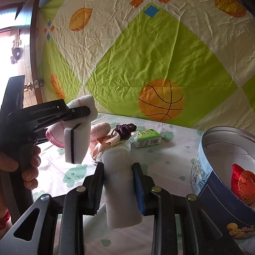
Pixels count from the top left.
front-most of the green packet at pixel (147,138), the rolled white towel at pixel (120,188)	the rolled white towel
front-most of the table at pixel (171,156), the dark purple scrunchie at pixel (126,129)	the table
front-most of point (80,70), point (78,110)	point (78,110)
